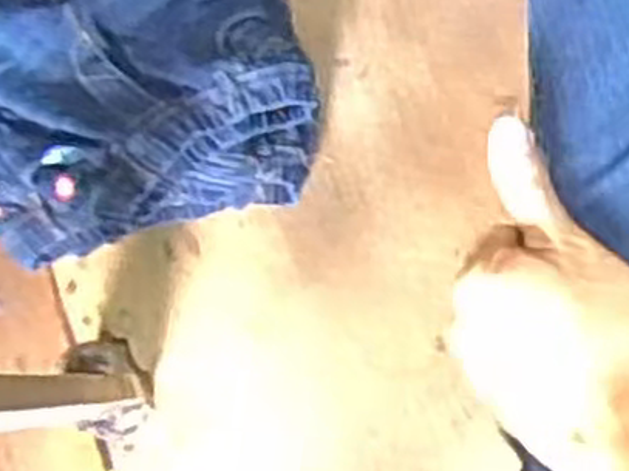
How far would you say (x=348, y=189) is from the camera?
1.37 m

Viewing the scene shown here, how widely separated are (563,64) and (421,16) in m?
0.98

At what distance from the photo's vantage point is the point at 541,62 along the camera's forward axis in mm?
458

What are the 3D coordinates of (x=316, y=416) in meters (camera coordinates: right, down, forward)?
(0.004, 0.213, 1.356)

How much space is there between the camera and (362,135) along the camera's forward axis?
54.61 inches

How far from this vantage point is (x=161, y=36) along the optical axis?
1.25 metres

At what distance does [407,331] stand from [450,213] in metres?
0.15

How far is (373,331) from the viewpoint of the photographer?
135.4 cm

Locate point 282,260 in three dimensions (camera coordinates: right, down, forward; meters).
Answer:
(-0.038, 0.029, 1.378)

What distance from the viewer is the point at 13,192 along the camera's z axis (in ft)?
4.26

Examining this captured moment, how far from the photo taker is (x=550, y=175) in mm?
446

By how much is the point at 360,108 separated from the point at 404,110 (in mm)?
54

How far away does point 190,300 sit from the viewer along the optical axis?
141.2cm

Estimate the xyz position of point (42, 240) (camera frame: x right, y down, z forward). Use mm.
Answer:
(-301, 3, 1302)

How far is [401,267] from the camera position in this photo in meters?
1.35

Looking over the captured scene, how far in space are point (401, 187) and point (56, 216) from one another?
40.0cm

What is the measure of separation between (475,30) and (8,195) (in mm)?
591
